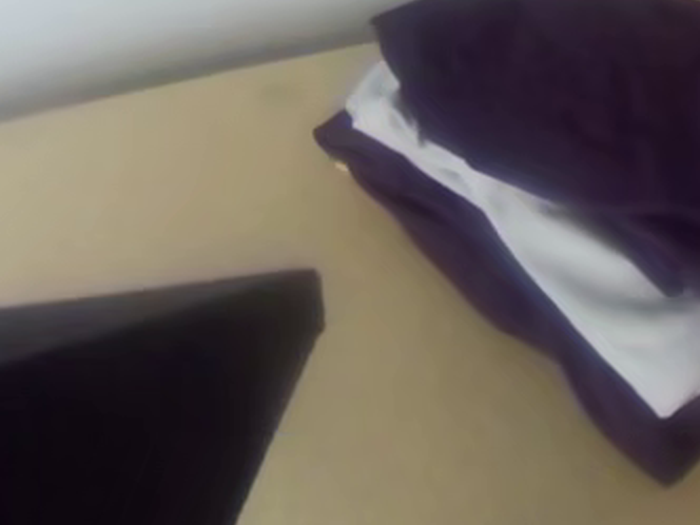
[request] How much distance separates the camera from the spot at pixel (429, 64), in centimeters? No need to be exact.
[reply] 38 centimeters.
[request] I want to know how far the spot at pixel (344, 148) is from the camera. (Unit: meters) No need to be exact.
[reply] 0.46 meters.
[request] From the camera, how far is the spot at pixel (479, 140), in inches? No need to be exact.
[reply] 14 inches.
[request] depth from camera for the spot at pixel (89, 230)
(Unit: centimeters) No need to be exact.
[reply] 52 centimeters.
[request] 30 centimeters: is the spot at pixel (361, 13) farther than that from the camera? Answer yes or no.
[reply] Yes.
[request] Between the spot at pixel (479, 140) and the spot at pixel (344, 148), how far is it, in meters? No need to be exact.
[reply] 0.12 meters.
